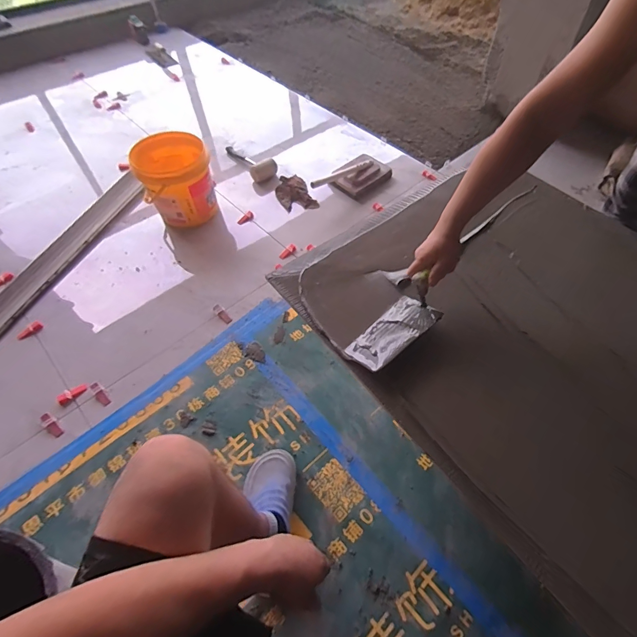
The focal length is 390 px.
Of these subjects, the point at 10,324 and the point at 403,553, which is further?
the point at 10,324

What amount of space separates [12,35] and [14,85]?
9.42 inches

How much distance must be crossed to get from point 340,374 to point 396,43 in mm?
2268

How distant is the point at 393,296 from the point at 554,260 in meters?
0.392

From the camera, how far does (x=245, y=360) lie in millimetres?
1109

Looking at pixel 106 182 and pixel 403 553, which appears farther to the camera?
pixel 106 182

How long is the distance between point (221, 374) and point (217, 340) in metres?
0.109

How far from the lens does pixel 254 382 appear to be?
3.532 ft

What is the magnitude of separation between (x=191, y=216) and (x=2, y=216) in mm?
676

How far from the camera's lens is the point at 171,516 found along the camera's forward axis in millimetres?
438

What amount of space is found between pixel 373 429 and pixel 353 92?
5.912 ft

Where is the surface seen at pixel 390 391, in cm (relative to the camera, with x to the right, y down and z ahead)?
(12.3, 12.2, 64.7)

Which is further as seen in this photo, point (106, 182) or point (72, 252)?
point (106, 182)

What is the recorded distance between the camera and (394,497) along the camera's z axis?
887 mm

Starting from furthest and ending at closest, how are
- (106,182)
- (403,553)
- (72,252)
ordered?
(106,182)
(72,252)
(403,553)

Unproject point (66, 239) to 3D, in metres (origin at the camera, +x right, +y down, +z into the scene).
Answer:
(-0.835, -0.270, 1.366)

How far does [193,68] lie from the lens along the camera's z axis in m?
2.423

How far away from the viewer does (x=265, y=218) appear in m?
1.456

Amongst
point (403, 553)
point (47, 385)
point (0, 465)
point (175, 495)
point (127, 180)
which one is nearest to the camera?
point (175, 495)

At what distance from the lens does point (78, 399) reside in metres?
1.057

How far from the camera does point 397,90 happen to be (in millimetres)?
1965

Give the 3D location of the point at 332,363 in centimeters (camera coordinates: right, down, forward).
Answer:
(4.3, 12.4, 108.1)

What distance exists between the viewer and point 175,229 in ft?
4.839
